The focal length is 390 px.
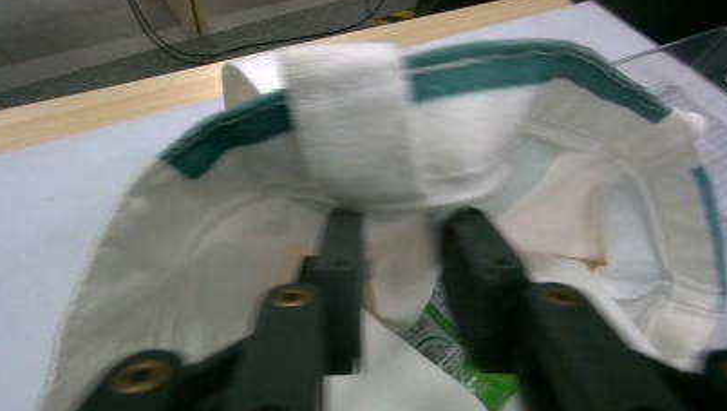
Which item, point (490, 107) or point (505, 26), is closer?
point (490, 107)

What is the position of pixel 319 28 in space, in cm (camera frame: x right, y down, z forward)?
(-17.0, -68.1, 151.2)

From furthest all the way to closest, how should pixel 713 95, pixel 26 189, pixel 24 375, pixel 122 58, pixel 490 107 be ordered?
pixel 122 58 → pixel 713 95 → pixel 26 189 → pixel 24 375 → pixel 490 107

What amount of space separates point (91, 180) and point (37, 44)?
1.349 metres

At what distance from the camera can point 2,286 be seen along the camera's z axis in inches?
9.45

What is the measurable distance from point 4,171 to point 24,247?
0.071 meters

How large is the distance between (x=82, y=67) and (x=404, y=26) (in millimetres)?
1216

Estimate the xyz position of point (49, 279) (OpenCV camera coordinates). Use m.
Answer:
(-0.198, 0.047, 0.246)

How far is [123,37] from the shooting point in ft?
4.327

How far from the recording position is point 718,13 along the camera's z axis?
1.801ft

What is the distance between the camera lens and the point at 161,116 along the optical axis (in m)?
0.334

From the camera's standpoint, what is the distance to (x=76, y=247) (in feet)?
0.855

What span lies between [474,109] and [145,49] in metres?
1.499

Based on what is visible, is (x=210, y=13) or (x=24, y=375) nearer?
(x=24, y=375)

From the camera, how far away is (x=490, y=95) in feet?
0.358

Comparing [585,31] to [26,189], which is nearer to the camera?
[26,189]

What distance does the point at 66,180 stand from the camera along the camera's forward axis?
28.7cm

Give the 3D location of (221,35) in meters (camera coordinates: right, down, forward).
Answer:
(-0.507, -0.607, 1.405)

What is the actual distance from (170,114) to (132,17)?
53.40 inches

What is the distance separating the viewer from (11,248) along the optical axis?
0.254 m

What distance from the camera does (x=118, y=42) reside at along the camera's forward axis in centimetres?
130.5

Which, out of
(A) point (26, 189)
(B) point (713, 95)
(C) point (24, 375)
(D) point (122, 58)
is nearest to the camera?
(C) point (24, 375)

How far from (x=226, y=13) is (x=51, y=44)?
0.555m
